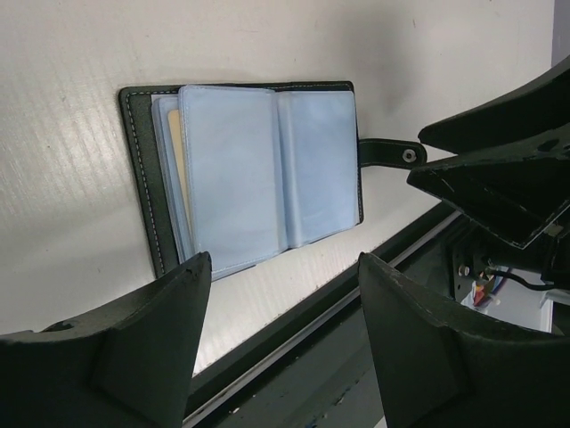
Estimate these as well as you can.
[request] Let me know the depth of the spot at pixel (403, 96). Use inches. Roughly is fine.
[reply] Its depth is about 11 inches.
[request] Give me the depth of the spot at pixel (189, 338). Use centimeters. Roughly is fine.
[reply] Somewhere near 12 centimeters.
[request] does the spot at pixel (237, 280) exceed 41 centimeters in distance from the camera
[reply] nope
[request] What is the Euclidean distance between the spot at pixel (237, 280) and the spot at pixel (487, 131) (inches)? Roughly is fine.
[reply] approx 8 inches
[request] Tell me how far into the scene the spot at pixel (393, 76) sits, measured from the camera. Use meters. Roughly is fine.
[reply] Close to 0.27 meters.
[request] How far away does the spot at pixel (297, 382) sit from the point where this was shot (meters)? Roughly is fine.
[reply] I'd estimate 0.25 meters.
